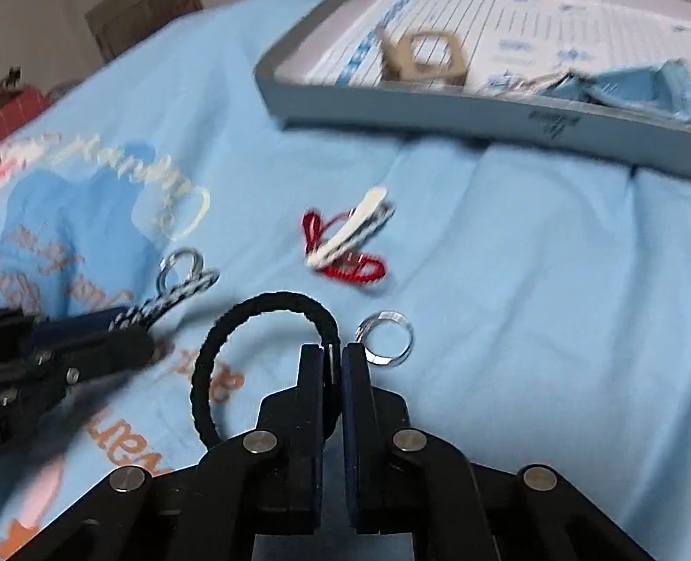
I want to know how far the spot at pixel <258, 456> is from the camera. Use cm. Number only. 7.2
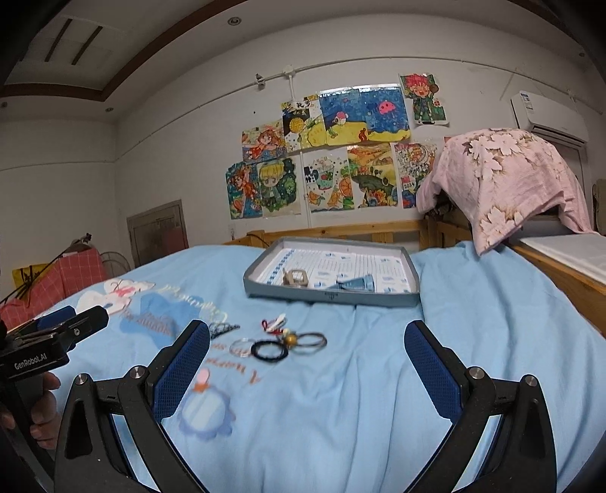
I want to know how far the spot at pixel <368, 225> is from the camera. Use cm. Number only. 122.8
